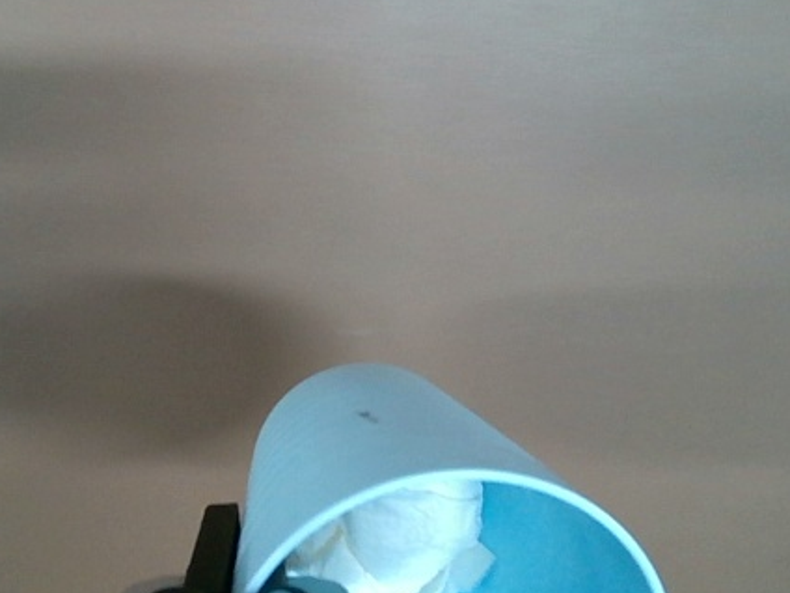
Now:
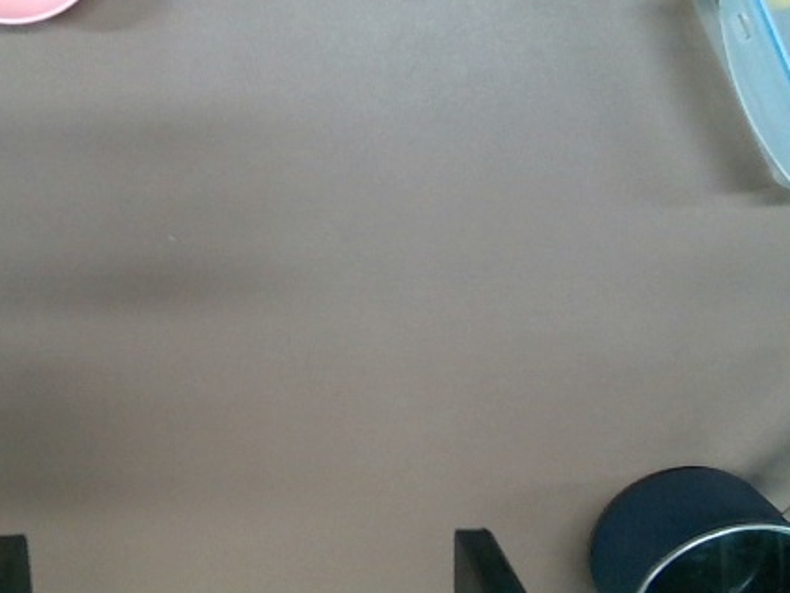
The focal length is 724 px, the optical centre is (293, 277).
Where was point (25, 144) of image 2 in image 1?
[78, 138]
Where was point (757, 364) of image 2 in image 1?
out of view
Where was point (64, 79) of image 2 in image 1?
[171, 3]
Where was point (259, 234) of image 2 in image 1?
[527, 330]
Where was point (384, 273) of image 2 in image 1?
[739, 405]
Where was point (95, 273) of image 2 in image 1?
[202, 394]
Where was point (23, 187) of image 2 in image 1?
[68, 226]
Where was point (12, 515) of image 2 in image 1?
out of view
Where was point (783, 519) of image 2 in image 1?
out of view
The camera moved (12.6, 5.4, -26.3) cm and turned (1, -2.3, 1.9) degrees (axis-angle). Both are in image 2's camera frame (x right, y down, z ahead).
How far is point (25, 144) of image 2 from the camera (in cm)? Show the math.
Same point in image 1: (78, 138)
Lens distortion: small
Corrected for the turn = (78, 138) rotated by (-1, 2.3, -1.9) degrees = (106, 159)
Shift in x = 106 − 25 = 81 px
Pixels from centre = 106 − 293 = -187 px
Depth = (focal length × move right − pixels from centre × move ahead) / shift = (724 × 12.6 − (-187) × (-26.3)) / 81 = (9122.4 − 4918.1) / 81 = 4204.3 / 81 = 51.9 cm
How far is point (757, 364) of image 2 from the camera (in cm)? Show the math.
Same point in image 1: out of view, so can't triangulate
Depth by eye ≈ 57.4 cm
